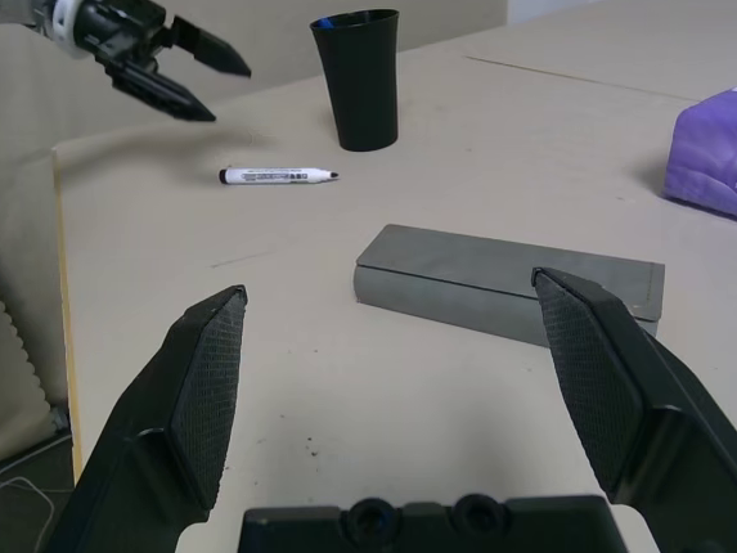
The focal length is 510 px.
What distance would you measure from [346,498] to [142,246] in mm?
278

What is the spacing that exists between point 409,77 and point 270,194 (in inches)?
14.46

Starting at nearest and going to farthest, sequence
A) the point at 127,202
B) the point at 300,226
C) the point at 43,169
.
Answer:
1. the point at 300,226
2. the point at 127,202
3. the point at 43,169

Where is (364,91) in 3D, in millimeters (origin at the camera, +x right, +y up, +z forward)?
(-4, 170, 463)

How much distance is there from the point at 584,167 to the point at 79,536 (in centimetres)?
43.1

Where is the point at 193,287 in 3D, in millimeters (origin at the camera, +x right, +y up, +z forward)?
(-119, -7, 340)

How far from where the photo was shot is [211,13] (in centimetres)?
103.2

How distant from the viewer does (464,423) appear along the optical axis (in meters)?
0.228

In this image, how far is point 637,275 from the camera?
255mm

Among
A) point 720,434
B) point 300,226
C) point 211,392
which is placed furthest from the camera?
point 300,226

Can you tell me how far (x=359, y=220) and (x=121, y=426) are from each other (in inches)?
12.57

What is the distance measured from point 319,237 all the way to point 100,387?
0.177 m

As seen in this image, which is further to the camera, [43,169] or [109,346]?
[43,169]

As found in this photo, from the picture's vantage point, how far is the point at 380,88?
0.467 metres

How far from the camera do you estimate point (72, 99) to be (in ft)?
3.235

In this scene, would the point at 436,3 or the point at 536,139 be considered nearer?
the point at 536,139

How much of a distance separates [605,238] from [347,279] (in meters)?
0.169

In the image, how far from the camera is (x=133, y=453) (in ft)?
0.249

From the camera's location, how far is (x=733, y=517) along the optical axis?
0.226 ft

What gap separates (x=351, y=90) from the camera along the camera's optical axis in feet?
1.523

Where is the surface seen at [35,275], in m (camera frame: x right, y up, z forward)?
(-0.747, 0.001, 1.100)

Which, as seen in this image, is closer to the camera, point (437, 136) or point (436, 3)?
point (437, 136)

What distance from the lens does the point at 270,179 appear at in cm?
45.9
